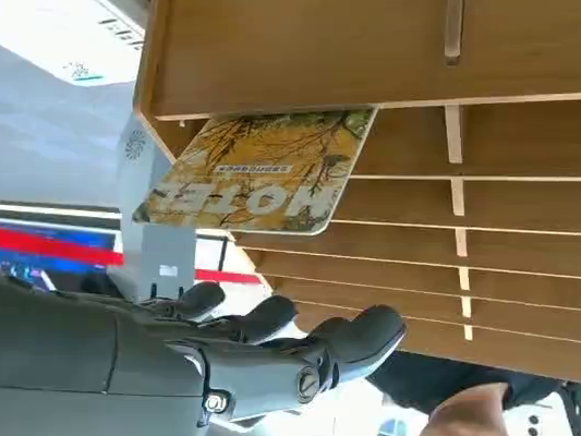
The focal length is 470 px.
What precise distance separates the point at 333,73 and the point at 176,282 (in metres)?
1.290

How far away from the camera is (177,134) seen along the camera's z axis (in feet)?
0.558

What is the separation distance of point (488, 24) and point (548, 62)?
0.057 feet

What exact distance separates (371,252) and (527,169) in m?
0.073

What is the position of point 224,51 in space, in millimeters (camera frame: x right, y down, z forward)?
(-22, -55, 153)

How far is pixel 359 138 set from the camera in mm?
120

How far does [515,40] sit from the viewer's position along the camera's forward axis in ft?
0.372

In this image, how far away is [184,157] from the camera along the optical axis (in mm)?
137

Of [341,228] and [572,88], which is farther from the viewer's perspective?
[341,228]

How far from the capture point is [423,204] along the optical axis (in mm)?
164

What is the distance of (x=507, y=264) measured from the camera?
0.169 metres

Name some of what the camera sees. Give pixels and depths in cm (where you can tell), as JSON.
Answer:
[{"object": "rack", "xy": [555, 44], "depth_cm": 11.0}, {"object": "card", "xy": [262, 169]}]

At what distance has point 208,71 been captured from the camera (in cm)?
15.5

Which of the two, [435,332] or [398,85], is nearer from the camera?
[398,85]

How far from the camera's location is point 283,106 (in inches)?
5.40

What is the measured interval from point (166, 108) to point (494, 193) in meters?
0.112

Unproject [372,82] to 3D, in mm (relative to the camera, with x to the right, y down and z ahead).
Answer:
(22, -36, 127)
